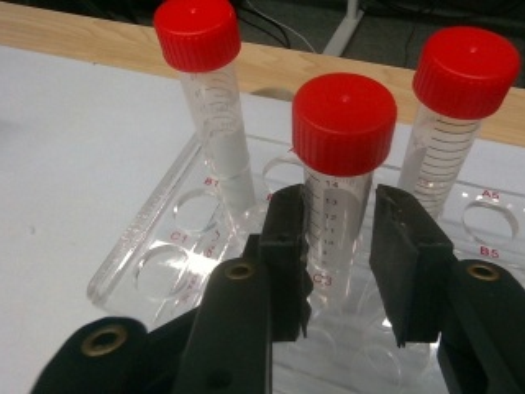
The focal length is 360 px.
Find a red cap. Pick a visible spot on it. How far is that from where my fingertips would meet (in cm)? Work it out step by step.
Where the fingertips would meet: pixel (332, 217), depth: about 11.2 cm
Red cap: pixel (345, 107), depth: about 6.7 cm
Forward = object depth - fingertip depth = 6.7 - 11.2 = -4.5 cm
Right of the fingertips: about -0.1 cm
Down from the fingertips: about -2.3 cm
Straight-line distance = sqrt(forward^2 + right^2 + down^2) = sqrt((-4.5)^2 + (-0.1)^2 + (-2.3)^2) = 5.1 cm
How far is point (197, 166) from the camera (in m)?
0.13
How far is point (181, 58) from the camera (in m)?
0.09
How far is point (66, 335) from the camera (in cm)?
16.7
